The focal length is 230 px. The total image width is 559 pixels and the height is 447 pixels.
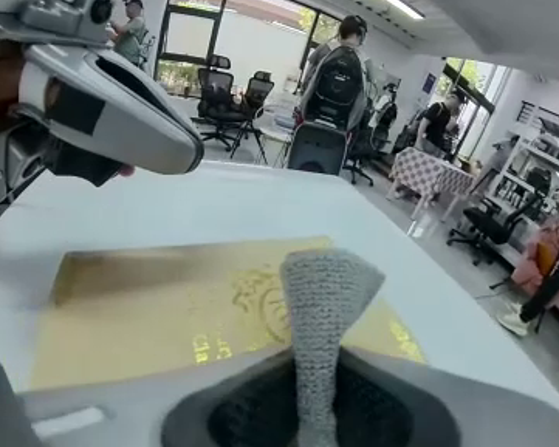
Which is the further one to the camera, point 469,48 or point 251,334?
point 469,48

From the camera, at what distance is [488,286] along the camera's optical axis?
1692 mm

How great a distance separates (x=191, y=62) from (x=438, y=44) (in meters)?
4.409

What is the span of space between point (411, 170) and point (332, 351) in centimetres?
296.0

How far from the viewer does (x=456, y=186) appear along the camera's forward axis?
232.4 cm

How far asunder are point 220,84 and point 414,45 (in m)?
3.822

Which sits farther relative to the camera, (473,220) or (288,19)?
(288,19)

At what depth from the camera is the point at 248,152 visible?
10.402ft

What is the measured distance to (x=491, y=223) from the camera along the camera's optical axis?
192.4 centimetres

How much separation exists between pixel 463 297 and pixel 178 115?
38.9 cm

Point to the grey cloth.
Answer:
(319, 300)

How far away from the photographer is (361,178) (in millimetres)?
3375

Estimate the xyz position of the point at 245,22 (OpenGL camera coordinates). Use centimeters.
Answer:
(-70.2, 342.9, -331.9)

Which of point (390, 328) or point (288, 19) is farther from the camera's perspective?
point (288, 19)

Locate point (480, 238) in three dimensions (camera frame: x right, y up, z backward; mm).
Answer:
(2384, -179, -2153)

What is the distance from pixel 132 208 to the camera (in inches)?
10.90

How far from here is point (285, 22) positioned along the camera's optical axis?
3.393m

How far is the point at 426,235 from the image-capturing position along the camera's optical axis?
2.356 meters

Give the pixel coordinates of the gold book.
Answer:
(154, 300)
